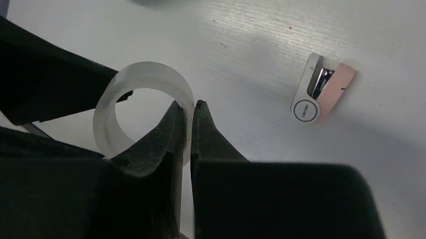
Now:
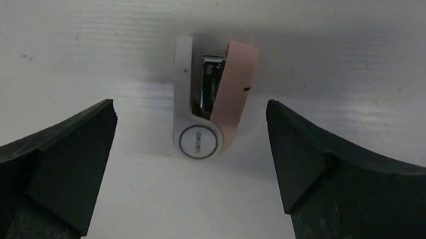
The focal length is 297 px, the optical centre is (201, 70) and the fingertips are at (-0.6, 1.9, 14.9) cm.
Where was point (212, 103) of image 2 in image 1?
[320, 92]
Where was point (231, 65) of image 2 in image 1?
[337, 74]
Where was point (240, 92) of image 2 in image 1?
[338, 89]
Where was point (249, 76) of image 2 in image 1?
[346, 82]
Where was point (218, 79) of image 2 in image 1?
[327, 79]
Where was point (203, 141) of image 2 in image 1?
[308, 111]
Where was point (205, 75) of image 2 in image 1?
[321, 75]
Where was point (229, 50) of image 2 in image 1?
[339, 66]
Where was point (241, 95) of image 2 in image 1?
[338, 91]
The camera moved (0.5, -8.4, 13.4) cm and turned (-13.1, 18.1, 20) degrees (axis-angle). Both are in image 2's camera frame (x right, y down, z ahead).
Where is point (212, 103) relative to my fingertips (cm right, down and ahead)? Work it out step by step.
Same point in image 1: (320, 92)
Lens distortion: small
Corrected for the turn = (320, 92) rotated by (13.1, -18.1, -20) degrees = (212, 1)
Disparity in y = 1 - 103 = -102 px
Pixels from centre = 1 - 70 = -69 px
Depth = (focal length · move down - pixels from centre · move ahead) / disparity = (297 · (-8.4) - (-69) · 13.4) / (-102) = (-2494.8 - (-924.6)) / (-102) = -1570.2 / (-102) = 15.4 cm
Right of the camera = (x - centre x) · depth / focal length = (212 - 201) · 15.4 / 297 = 0.6 cm
Down from the camera = (y - centre y) · depth / focal length = (103 - 70) · 15.4 / 297 = 1.7 cm
From the fingertips = (right, down, depth) - fingertips = (0.6, 1.7, 15.4) - (-0.6, 1.9, 14.9) = (1.2, -0.2, 0.5) cm
Between the fingers? yes
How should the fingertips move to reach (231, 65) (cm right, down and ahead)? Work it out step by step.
Same point in image 1: (337, 74)
Lens distortion: small
Corrected for the turn = (337, 74) rotated by (13.1, -18.1, -20) degrees = (221, -21)
Disparity in y = -21 - 65 = -86 px
Pixels from centre = -21 - 70 = -91 px
Depth = (focal length · move down - pixels from centre · move ahead) / disparity = (297 · (-8.4) - (-91) · 13.4) / (-86) = (-2494.8 - (-1219.4)) / (-86) = -1275.4 / (-86) = 14.8 cm
Right of the camera = (x - centre x) · depth / focal length = (231 - 201) · 14.8 / 297 = 1.5 cm
Down from the camera = (y - centre y) · depth / focal length = (65 - 70) · 14.8 / 297 = -0.2 cm
From the fingertips = (right, down, depth) - fingertips = (1.5, -0.2, 14.8) - (-0.6, 1.9, 14.9) = (2.1, -2.1, -0.1) cm
Between the fingers? no
